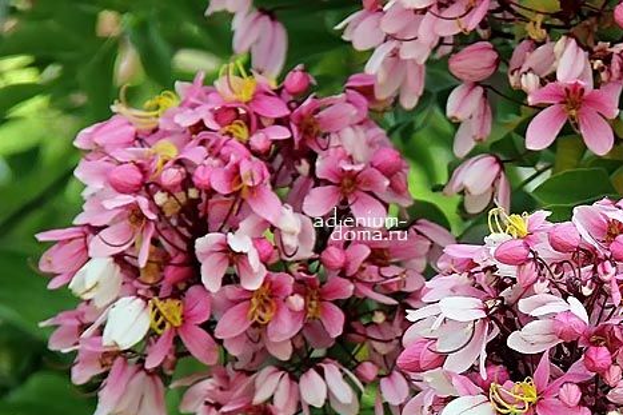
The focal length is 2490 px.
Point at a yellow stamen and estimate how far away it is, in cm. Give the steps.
Location: (147, 111)
Opposite edges: (115, 112), (179, 102)
Size in pixels = √((179 - 115)² + (112 - 102)²) = 65 px
Real size ≈ 2.9 cm
Distance from the camera = focal length × real size / size in pixels = 2490 × 2.9 / 65 = 111.1 cm
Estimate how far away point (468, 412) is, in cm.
91.3
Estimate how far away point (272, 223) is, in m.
1.047
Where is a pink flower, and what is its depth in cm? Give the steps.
Location: (574, 112)
Opposite edges: (531, 120), (618, 108)
Size in pixels = √((618 - 531)² + (120 - 108)²) = 88 px
Real size ≈ 3.7 cm
Distance from the camera = focal length × real size / size in pixels = 2490 × 3.7 / 88 = 104.7 cm
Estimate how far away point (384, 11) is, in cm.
109.1
